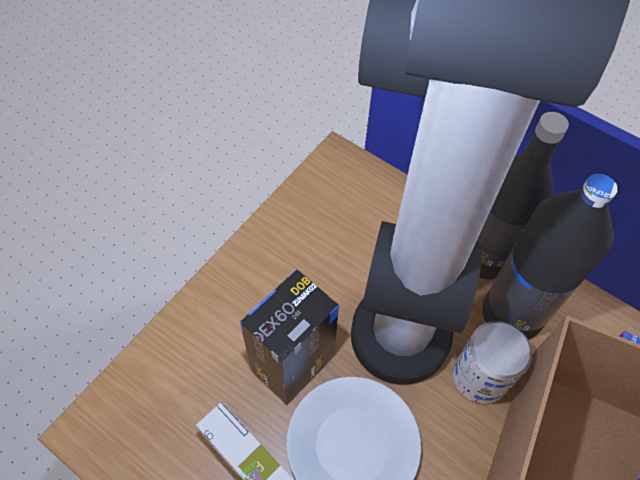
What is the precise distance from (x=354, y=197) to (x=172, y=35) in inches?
57.16

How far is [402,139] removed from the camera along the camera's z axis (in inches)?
46.56

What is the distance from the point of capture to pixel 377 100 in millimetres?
1147

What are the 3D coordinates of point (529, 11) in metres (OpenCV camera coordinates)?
(0.117, -0.127, 0.353)

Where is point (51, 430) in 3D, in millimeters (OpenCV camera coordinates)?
(-341, 242, 802)

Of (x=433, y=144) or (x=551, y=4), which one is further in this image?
(x=433, y=144)

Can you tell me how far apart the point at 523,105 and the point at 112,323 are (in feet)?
4.657

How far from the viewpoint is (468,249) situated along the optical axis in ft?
1.962

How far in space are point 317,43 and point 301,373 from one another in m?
1.619

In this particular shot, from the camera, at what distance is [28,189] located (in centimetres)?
184.1

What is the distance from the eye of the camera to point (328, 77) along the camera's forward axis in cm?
208.2

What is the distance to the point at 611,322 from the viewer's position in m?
0.890

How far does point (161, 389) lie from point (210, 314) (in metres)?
0.120

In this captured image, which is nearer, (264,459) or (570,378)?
(264,459)

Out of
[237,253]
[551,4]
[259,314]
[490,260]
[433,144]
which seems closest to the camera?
[551,4]

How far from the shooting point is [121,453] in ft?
2.591

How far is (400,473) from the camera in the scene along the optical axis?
770mm
